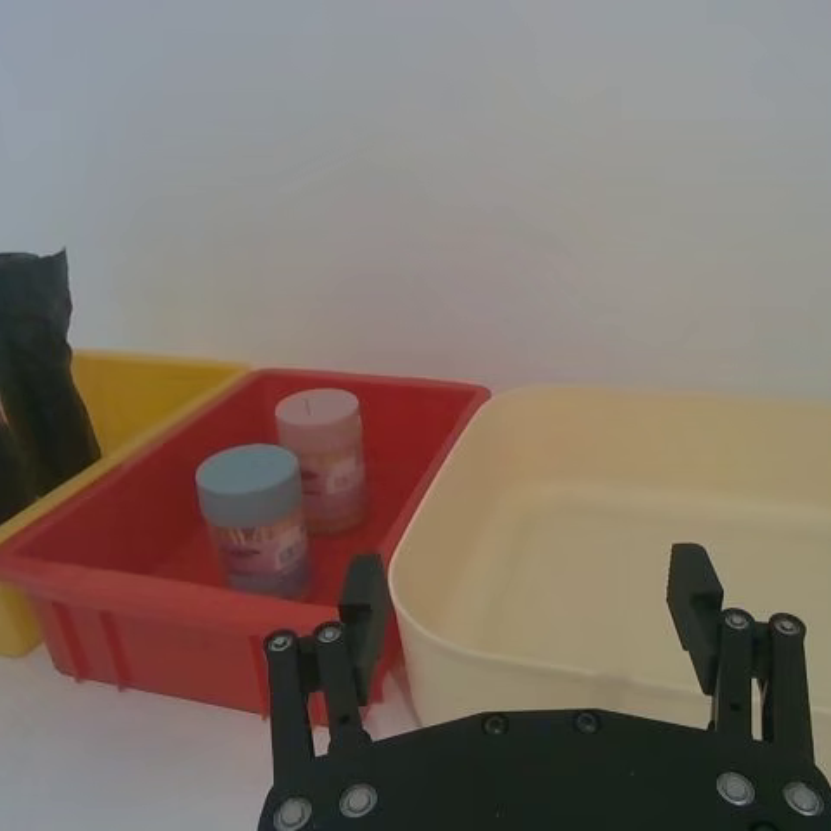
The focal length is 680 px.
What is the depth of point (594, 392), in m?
0.439
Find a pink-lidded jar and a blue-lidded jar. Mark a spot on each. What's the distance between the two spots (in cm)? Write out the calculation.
Pink-lidded jar: at (319, 428), depth ≈ 38.2 cm
Blue-lidded jar: at (250, 492), depth ≈ 31.3 cm
Difference across the image ≈ 3.2 cm
Depth difference = 38.2 - 31.3 = 6.9 cm
Total distance = √(difference across the image² + depth difference²) = √(3.2² + 6.9²) = 7.6 cm
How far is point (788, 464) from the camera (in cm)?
43.4
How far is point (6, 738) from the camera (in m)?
0.291
